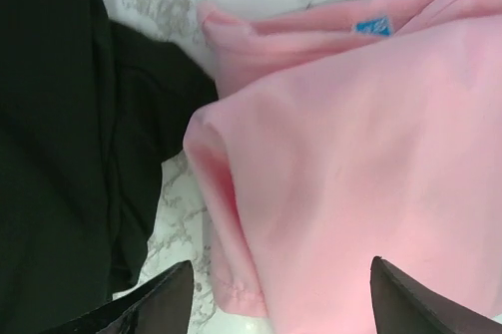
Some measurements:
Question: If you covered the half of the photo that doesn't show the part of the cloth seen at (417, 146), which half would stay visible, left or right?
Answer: right

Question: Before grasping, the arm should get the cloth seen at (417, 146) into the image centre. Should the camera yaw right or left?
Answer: right

